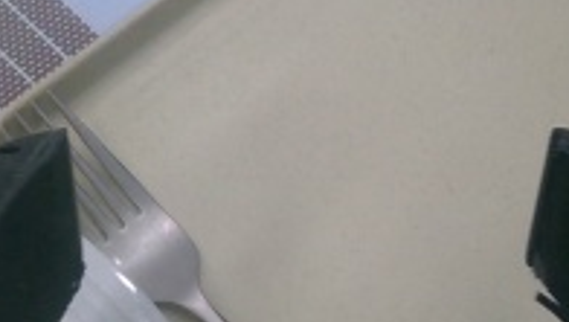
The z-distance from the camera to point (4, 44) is 19.2cm.
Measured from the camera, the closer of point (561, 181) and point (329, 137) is point (561, 181).
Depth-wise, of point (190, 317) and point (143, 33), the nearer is point (190, 317).
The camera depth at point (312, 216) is 17.8cm.
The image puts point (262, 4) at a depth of 20.6cm.
